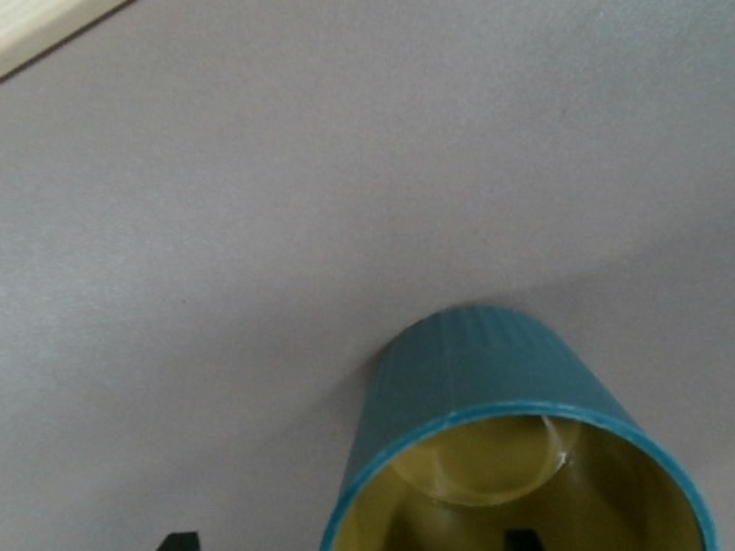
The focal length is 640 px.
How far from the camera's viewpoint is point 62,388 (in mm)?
228

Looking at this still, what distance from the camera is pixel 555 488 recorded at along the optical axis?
0.199m

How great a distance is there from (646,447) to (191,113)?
0.164m

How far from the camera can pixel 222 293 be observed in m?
0.217

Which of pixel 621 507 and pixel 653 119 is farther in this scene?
pixel 653 119

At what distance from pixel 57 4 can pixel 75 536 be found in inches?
7.21

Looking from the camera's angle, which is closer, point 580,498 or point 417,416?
point 417,416

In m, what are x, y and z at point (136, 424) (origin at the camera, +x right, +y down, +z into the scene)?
(-0.082, 0.053, 0.228)

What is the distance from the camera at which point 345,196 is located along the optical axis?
20.7 centimetres

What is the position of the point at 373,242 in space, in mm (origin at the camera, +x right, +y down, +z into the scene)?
(2, -10, 209)

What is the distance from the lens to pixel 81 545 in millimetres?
238

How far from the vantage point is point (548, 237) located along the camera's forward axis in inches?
7.98

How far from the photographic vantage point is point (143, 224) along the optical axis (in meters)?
0.215

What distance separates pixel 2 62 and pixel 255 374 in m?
0.123

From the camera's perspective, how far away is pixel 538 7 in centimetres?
19.3

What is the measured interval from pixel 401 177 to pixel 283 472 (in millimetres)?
111

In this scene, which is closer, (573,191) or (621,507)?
(621,507)
